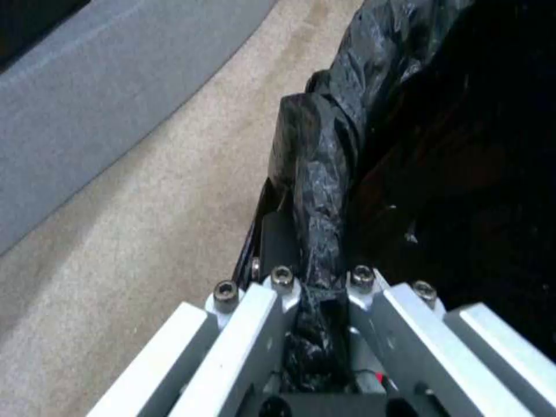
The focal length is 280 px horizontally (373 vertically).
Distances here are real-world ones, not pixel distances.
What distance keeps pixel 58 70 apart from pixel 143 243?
20.9 cm

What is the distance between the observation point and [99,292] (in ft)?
1.355

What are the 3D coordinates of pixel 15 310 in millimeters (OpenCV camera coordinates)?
(-370, 108, 396)

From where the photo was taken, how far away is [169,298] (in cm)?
41.7

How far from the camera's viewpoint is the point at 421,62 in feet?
0.463

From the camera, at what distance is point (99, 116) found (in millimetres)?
435

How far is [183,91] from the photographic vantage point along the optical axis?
0.552m

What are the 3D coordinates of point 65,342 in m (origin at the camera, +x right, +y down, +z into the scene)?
(-0.290, 0.137, 0.383)

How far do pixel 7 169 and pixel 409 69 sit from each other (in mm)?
478

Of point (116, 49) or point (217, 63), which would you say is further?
point (217, 63)

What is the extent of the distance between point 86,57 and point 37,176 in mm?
150

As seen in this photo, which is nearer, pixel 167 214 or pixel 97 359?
pixel 97 359

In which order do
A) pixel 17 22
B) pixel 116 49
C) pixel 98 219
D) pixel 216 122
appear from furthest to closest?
pixel 216 122
pixel 98 219
pixel 116 49
pixel 17 22

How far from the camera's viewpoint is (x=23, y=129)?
0.360 meters

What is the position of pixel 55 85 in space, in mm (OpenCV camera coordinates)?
(-291, -122, 367)

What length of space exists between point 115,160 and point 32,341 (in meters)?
0.238

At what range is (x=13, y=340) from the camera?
14.97 inches

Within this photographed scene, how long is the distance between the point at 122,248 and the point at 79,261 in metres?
0.062

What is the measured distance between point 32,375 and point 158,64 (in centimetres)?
38.4

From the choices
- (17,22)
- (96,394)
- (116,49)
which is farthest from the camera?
(116,49)

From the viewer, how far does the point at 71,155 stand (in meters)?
0.430

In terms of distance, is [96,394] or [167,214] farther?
[167,214]

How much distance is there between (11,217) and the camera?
40.3cm
